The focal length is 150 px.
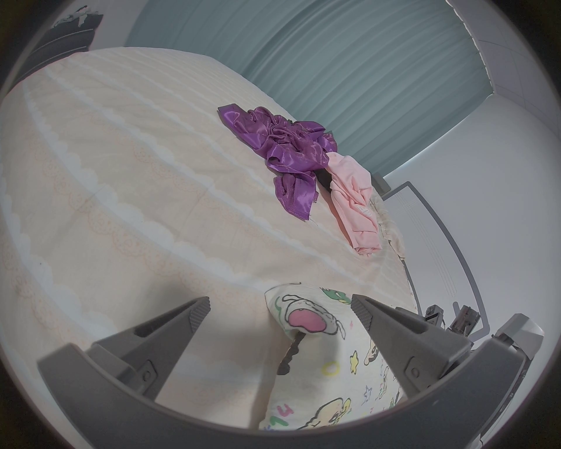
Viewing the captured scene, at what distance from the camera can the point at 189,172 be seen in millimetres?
144

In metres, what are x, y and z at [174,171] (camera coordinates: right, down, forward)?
(-0.106, -0.054, 0.131)

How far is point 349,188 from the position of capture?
34.3 centimetres

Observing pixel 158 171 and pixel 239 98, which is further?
pixel 239 98

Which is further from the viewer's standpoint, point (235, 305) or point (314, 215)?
point (314, 215)

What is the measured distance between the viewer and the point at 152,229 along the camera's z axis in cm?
9.5

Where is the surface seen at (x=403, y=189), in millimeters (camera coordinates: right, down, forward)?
(1249, -349, 1240)

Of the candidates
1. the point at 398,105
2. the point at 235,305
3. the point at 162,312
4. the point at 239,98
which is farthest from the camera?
the point at 398,105

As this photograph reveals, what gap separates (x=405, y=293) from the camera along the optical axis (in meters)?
0.607

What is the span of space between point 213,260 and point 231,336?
6.1 centimetres

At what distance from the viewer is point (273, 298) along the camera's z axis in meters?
0.128

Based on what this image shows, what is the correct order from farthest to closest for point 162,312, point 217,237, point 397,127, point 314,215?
1. point 397,127
2. point 314,215
3. point 217,237
4. point 162,312

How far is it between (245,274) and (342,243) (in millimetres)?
240

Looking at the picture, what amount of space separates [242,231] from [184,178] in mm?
81

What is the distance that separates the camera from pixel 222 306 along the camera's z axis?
0.103m

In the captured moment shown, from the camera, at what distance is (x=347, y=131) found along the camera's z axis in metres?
1.236

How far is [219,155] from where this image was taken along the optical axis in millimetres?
190

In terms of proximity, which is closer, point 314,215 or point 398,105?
point 314,215

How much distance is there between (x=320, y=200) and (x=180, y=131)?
0.306 metres

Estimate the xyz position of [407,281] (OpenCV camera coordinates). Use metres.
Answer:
(0.896, 0.394, 0.823)

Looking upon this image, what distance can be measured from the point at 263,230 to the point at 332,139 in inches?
15.49

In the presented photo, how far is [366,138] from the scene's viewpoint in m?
1.260

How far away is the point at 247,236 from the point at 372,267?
1.202 feet
